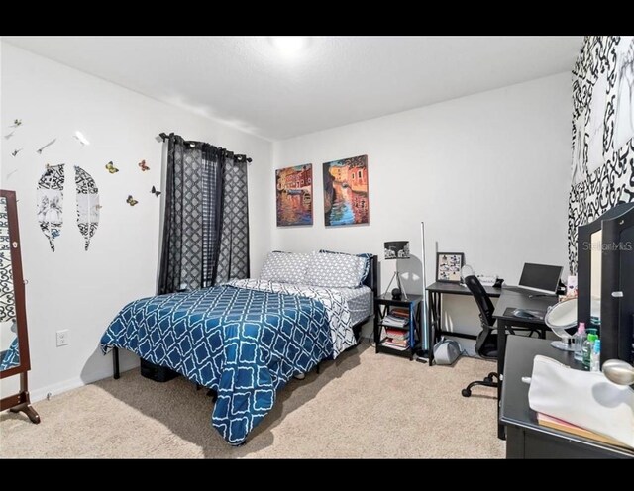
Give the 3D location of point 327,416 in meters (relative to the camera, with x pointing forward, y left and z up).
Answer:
(2.05, -0.07, -1.11)

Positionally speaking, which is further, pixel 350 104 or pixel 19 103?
pixel 350 104

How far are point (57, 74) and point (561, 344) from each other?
3.58 metres

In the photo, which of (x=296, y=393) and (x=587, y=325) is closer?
(x=587, y=325)

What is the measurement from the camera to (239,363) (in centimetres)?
177

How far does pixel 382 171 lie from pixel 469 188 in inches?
35.9

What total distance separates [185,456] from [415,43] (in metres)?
2.92

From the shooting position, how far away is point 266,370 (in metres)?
1.84

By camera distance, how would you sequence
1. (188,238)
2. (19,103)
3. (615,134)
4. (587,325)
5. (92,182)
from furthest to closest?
(188,238), (92,182), (19,103), (615,134), (587,325)

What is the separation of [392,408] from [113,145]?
3.05 metres

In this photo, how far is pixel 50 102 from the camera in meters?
2.34

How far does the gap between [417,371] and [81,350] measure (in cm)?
278

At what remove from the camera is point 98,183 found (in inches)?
103

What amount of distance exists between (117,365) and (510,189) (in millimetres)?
3761

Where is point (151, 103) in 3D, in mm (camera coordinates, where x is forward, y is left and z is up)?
(2949, 1555, 1333)

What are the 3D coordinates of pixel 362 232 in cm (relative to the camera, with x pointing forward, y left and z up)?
(367, -53, 16)

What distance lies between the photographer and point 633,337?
0.87 metres

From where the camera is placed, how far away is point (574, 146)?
2.50 metres

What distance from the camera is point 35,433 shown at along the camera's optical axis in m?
1.89

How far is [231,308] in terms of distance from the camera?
2.31 m

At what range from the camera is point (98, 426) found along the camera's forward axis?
6.42ft

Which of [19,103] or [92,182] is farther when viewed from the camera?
[92,182]

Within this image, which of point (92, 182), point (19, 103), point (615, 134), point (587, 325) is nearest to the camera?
point (587, 325)
